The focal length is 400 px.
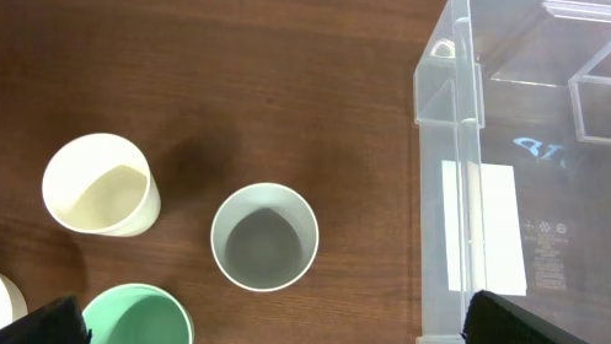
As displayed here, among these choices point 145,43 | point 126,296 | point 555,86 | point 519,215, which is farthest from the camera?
point 555,86

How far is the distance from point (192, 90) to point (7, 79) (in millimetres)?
192

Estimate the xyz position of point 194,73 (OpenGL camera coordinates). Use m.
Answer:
(-0.117, 0.105, -0.415)

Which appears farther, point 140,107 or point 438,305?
point 140,107

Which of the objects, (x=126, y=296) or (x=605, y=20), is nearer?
(x=126, y=296)

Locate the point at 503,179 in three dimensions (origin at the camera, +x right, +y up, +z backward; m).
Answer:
(0.195, -0.008, -0.406)

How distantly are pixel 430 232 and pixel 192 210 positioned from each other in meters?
0.22

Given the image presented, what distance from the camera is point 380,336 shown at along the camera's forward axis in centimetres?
35.1

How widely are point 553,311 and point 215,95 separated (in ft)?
1.25

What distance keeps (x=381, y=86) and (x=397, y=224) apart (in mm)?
148

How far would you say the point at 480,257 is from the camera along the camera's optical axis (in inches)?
9.70

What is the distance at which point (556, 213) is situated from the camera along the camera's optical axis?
40.1 centimetres

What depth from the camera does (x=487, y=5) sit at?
1.181 ft

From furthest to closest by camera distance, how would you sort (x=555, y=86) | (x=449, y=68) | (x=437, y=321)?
(x=555, y=86), (x=437, y=321), (x=449, y=68)

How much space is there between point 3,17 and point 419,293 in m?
0.52

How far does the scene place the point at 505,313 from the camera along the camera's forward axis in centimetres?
8.3

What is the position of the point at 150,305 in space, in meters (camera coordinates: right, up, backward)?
(-0.131, -0.113, -0.329)

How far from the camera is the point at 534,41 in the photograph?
0.40 metres

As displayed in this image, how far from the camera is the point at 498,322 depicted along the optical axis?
0.279 feet

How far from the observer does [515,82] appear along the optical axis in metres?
0.45

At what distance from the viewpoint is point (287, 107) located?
412 millimetres

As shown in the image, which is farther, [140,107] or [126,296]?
[140,107]

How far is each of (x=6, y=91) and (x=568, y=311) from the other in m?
0.58
